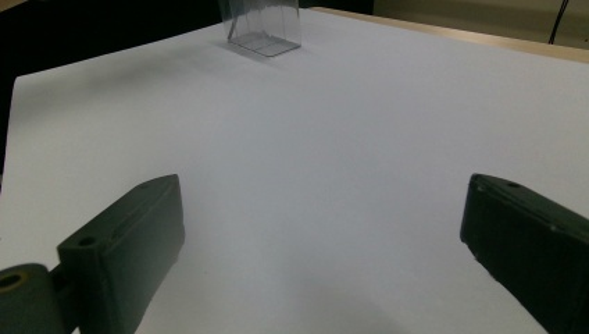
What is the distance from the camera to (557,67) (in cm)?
29.7

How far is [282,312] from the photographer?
0.14 metres

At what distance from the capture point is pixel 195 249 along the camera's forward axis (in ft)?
0.59

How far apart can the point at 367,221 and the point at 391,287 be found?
41 millimetres

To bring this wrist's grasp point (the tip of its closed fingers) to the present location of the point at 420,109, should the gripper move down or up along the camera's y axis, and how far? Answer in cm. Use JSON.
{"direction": "up", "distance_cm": 5.7}

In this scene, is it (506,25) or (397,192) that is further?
(506,25)

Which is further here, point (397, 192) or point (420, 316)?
point (397, 192)

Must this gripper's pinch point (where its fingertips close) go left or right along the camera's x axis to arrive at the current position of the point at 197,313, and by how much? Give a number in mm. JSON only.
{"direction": "left", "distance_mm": 57}

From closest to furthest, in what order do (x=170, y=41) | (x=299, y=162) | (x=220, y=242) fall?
1. (x=220, y=242)
2. (x=299, y=162)
3. (x=170, y=41)

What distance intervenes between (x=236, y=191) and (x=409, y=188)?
0.12 metres

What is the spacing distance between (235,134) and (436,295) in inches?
7.83

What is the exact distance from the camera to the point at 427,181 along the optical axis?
19.7 centimetres

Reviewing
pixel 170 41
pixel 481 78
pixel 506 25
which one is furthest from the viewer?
pixel 506 25

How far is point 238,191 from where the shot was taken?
0.21m

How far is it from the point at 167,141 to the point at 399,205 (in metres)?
0.21

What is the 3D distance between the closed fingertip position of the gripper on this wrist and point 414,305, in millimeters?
79

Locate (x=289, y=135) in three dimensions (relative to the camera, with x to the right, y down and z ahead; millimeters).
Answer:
(-4, -26, 260)

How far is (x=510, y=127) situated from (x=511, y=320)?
15.9 centimetres

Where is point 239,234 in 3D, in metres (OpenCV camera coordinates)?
(-0.033, 0.041, 0.185)

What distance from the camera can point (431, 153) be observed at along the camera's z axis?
219 mm

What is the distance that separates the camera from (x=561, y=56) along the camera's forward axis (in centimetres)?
35.8

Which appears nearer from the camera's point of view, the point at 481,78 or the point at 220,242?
the point at 220,242

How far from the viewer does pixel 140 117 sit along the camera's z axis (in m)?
0.32

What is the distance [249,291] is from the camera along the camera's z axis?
155 millimetres

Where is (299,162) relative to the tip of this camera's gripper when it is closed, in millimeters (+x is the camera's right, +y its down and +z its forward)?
(-5, -10, 118)

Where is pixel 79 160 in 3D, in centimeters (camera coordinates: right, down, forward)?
(-19.2, -0.5, 26.9)

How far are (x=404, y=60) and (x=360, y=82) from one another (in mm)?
74
